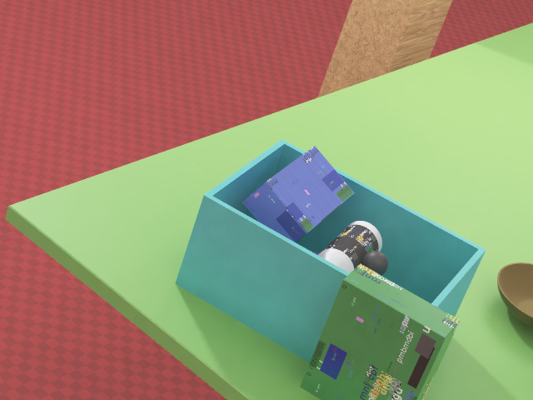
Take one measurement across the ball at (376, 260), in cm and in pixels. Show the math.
Physical span ≈ 3.7 cm
Edge pixels: (366, 255), (387, 267)
Span in pixels = √((387 − 366)² + (267 − 255)²) = 24 px
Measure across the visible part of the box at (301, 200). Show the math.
Physical span ≈ 9.9 cm
Edge pixels: (277, 172), (319, 222)
Span in pixels = √((319 − 277)² + (222 − 172)²) = 65 px
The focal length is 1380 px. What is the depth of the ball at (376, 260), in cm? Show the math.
Distance = focal length × physical span / span in pixels = 1380 × 3.7 / 24 = 212.8 cm
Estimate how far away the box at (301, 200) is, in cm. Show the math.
Distance = focal length × physical span / span in pixels = 1380 × 9.9 / 65 = 210.2 cm
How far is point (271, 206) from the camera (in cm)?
208.9
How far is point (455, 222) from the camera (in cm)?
256.6
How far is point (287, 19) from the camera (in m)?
5.09
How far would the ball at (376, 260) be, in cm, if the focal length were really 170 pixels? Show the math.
Distance = focal length × physical span / span in pixels = 170 × 3.7 / 24 = 26.2 cm
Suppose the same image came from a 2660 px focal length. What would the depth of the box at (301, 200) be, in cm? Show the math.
Distance = focal length × physical span / span in pixels = 2660 × 9.9 / 65 = 405.1 cm
